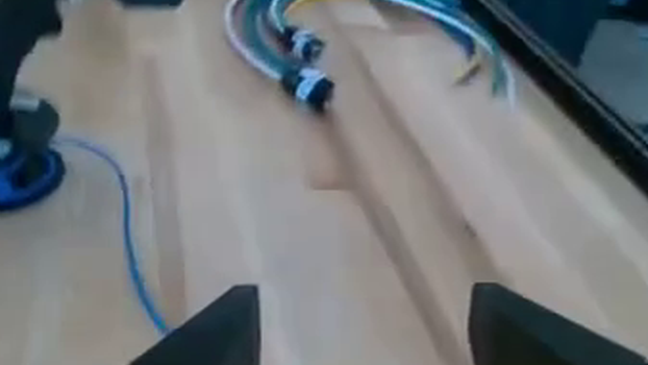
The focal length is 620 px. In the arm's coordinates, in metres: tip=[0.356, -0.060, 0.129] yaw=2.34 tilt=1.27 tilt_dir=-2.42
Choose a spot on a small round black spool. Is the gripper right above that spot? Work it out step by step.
Small round black spool: pixel (6, 185)
Spot straight below the gripper: below the image
Error right in the image ≈ -0.142 m
Error up in the image ≈ 0.172 m
Image right, in the arm's axes = (cos(yaw), sin(yaw)) = (cos(2.34), sin(2.34)) = (-0.696, 0.718)
Image up, in the arm's axes = (-sin(yaw), cos(yaw)) = (-0.718, -0.696)
Move = error right × image right + error up × image up = -0.142 × (-0.696, 0.718) + 0.172 × (-0.718, -0.696) = (-0.025, -0.222) m
New position = tip + move = (0.356, -0.060) + (-0.025, -0.222) = (0.331, -0.282) m
Distance to move = √((-0.025)² + (-0.222)²) = 0.223 m
Lined up (within 0.02 m)? 0.223 ≥ 0.02, so no
